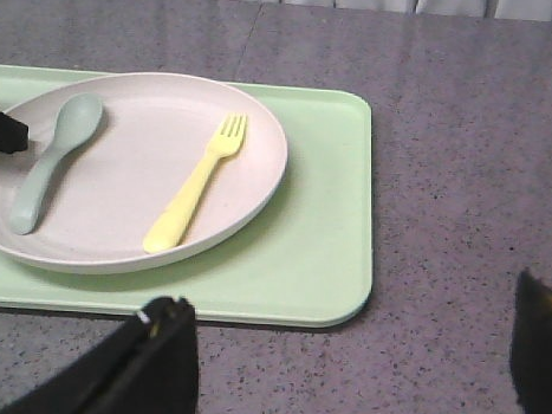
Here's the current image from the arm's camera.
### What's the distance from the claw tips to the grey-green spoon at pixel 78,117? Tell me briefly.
The grey-green spoon at pixel 78,117 is 439 millimetres away.

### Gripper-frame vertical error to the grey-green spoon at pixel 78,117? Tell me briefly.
Shift 56 millimetres down.

